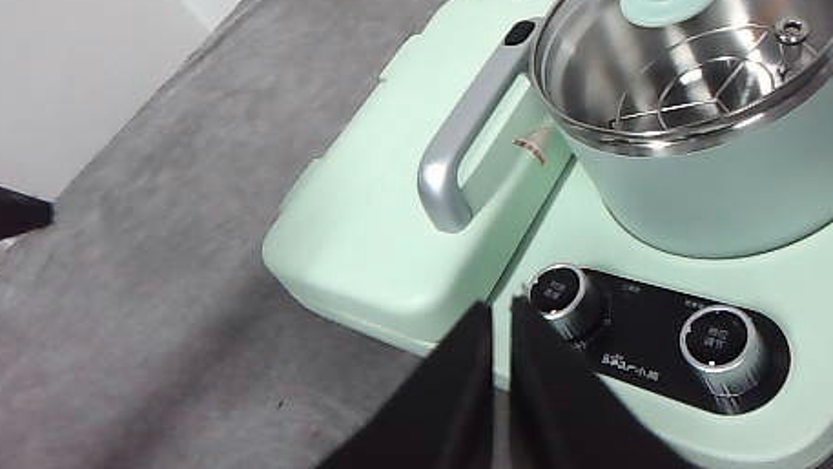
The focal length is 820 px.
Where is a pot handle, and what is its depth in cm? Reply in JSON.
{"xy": [443, 201], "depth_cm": 43.5}
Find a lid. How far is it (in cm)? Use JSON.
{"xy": [695, 33], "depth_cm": 38.5}
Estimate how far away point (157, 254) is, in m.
0.725
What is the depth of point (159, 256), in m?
0.723
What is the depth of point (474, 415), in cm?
9.4
